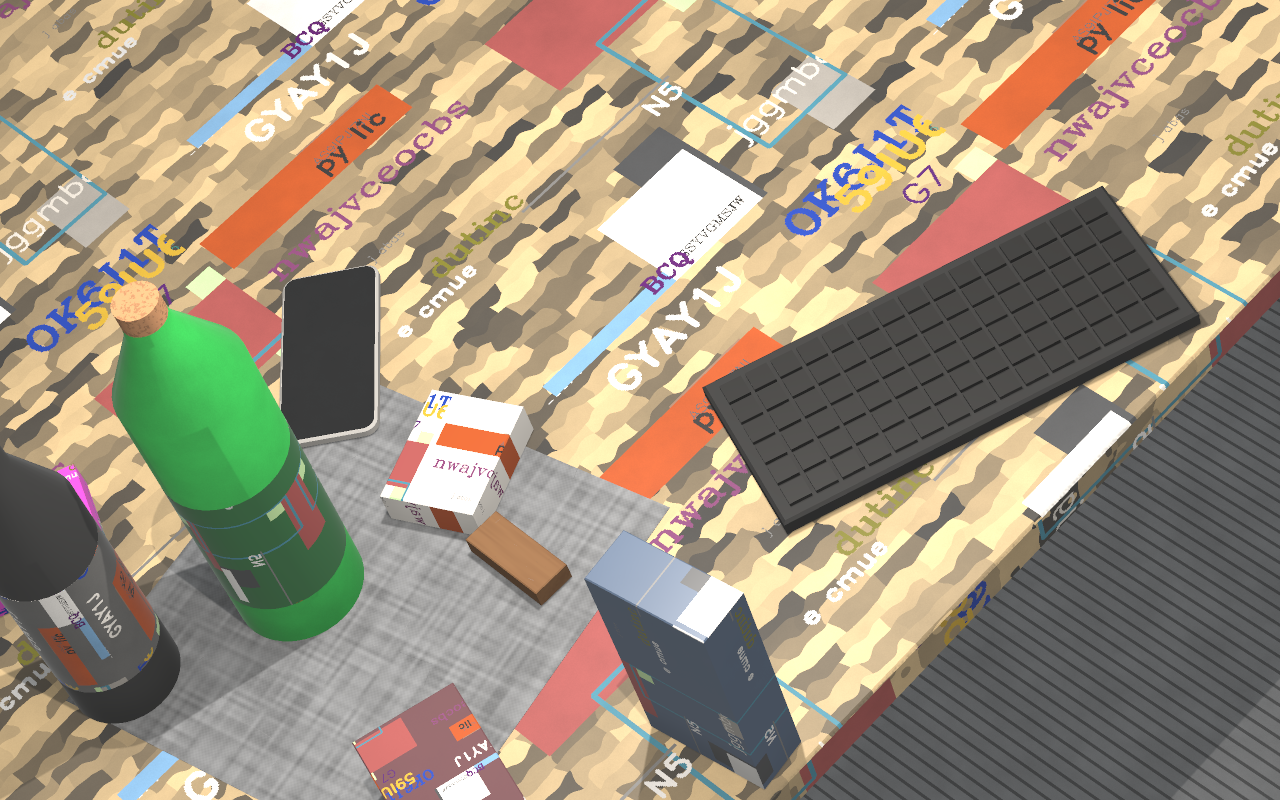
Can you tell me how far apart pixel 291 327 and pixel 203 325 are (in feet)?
1.07

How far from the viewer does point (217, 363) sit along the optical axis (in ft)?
6.37

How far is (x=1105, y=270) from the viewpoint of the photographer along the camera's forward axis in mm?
2125

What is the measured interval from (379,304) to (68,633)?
0.37 meters

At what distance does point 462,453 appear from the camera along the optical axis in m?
2.15

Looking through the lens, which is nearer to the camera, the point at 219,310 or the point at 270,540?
the point at 270,540

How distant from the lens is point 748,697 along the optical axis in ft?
6.27

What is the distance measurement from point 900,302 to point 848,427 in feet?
0.35

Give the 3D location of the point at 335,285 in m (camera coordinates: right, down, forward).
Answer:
(-0.214, -0.081, 2.286)

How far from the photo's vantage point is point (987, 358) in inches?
82.88

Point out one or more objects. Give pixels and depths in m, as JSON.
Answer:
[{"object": "box", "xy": [456, 462], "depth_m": 2.143}, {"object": "phone", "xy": [331, 355], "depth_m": 2.249}]

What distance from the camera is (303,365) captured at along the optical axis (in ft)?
7.38

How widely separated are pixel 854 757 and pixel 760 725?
0.87 meters

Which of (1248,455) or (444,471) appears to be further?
(1248,455)

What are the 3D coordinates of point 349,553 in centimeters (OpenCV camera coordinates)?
(-18.9, 10.0, 211.5)

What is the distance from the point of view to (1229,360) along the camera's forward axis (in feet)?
9.65

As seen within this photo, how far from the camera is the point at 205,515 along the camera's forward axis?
2.01 metres

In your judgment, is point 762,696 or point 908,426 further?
point 908,426
